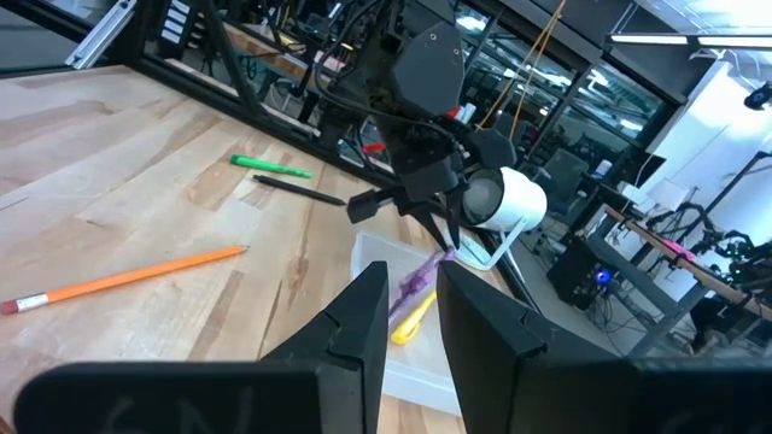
Q: I'm aiming for the orange pencil at (36, 300): left or right from here?
A: left
Q: How far forward, along the gripper's axis, is the orange pencil at (36, 300) from the tips of the jaws?
A: approximately 4.3 inches
